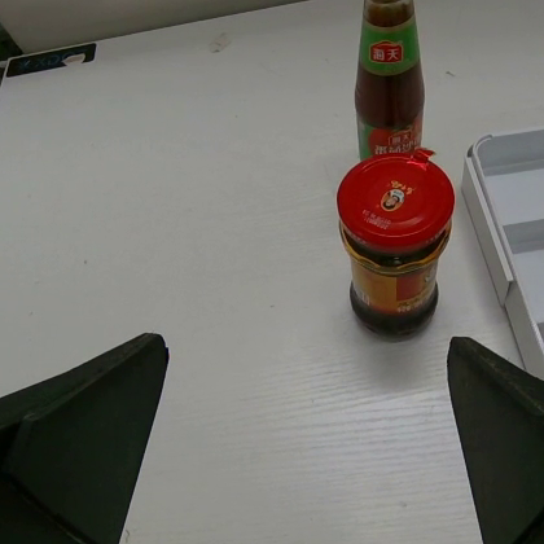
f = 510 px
* **L/R offset from the jaws to the red-lidded jar at (396, 200) (centimeters; positive means right):** 4.6
* **left or right from the fingertips to the sauce bottle at (390, 78):** right
* **approach-axis distance from the gripper tips to the sauce bottle at (390, 78) (centimeters):** 25.1
* **the red-lidded jar at (396, 200) forward offset from the fingertips along the tool axis (centimeters):** 13.6
